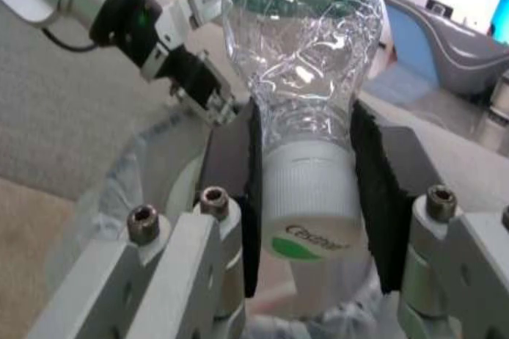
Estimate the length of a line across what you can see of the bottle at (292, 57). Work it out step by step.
True size ≈ 5.2 cm
Opposite edges: (235, 65), (375, 48)
Size in the image = sqrt((375 - 235)^2 + (65 - 48)^2) = 141 px
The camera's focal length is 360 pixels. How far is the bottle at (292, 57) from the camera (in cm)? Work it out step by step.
Distance from the camera = focal length * true size / size in the image = 360 * 5.2 / 141 = 13.3 cm
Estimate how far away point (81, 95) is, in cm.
123.1
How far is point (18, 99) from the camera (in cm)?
107.2
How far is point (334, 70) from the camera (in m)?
0.12
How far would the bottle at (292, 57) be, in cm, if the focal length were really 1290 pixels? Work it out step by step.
Distance from the camera = focal length * true size / size in the image = 1290 * 5.2 / 141 = 47.6 cm
